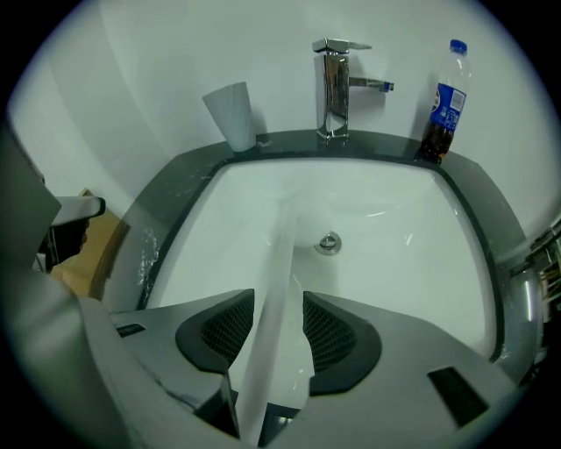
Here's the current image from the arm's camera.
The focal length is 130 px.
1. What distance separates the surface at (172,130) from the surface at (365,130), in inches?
22.1
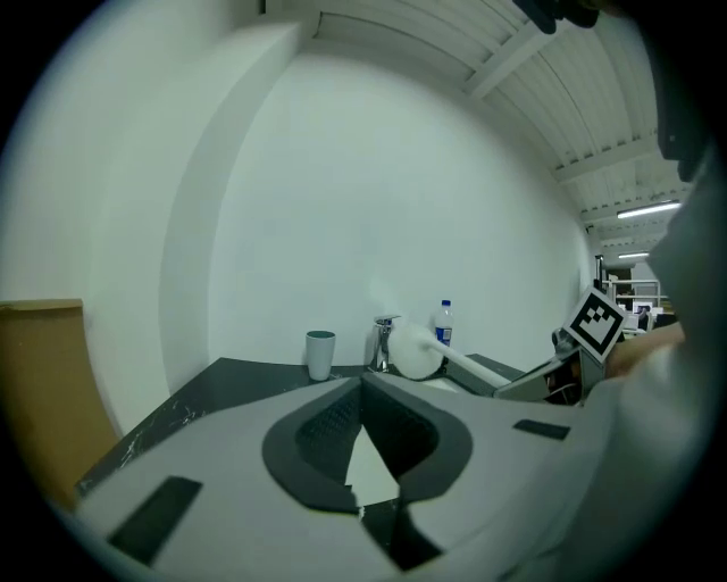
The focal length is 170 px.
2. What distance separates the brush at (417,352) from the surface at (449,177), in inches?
32.8
